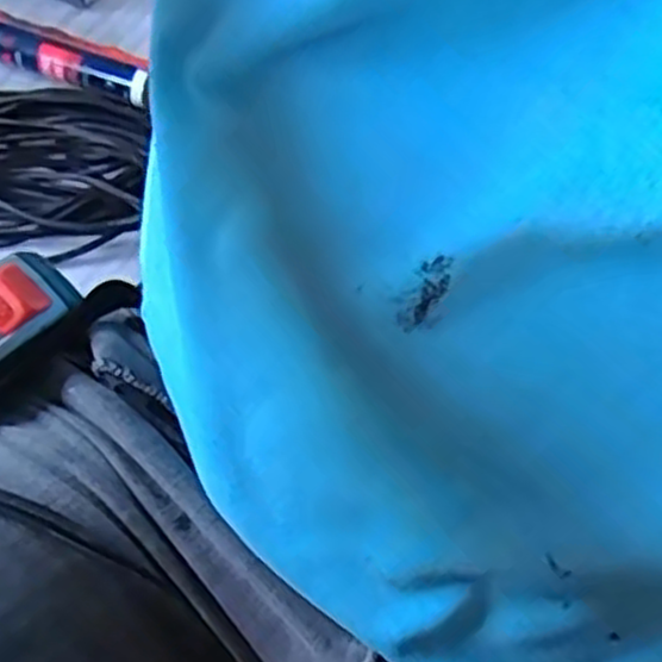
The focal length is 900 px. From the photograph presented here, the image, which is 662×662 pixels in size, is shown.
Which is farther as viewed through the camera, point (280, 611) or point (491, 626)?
point (280, 611)

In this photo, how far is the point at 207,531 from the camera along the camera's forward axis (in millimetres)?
293

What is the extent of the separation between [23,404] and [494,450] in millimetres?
183

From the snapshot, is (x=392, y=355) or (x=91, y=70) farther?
(x=91, y=70)

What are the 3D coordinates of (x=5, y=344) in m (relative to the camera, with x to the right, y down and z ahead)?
(-0.122, 0.005, 0.322)

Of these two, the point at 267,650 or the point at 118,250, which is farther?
the point at 118,250

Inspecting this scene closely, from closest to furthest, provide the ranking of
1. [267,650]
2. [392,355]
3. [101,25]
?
[392,355] → [267,650] → [101,25]

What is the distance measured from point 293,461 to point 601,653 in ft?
0.318

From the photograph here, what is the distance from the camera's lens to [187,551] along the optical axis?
295mm

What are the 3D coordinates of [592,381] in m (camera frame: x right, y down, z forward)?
(0.057, 0.012, 0.214)

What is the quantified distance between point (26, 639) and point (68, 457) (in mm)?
71

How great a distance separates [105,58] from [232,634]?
2.692 ft

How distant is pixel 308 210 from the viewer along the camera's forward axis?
23.4cm

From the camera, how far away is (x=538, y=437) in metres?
0.220

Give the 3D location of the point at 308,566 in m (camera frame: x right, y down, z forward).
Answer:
(-0.007, 0.071, 0.269)

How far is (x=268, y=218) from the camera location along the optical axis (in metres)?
0.244

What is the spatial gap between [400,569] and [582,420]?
7.1 centimetres

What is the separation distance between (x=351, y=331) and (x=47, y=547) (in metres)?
0.124

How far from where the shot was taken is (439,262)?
0.695 ft

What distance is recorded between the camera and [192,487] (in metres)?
0.302

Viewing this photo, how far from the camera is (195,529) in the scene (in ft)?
0.980

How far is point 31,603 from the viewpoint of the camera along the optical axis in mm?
257

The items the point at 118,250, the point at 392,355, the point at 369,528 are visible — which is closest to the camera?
the point at 392,355
